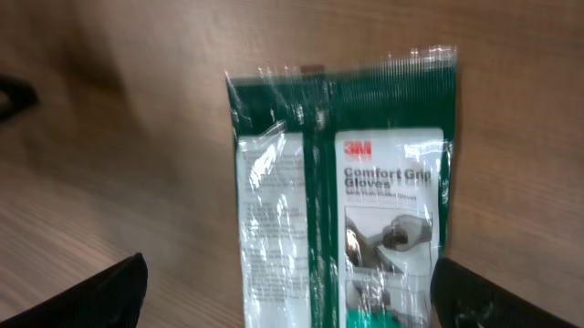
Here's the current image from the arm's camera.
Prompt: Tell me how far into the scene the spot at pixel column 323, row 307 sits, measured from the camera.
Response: ~19.8 cm.

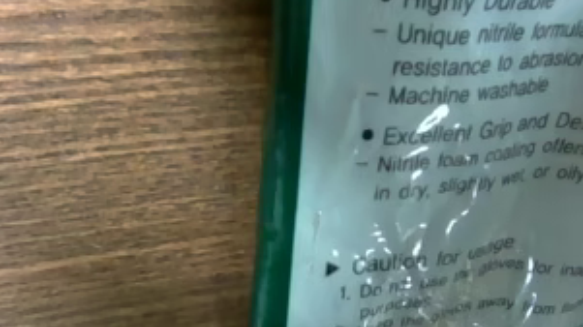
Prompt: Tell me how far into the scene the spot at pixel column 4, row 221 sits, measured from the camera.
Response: ~7.2 cm.

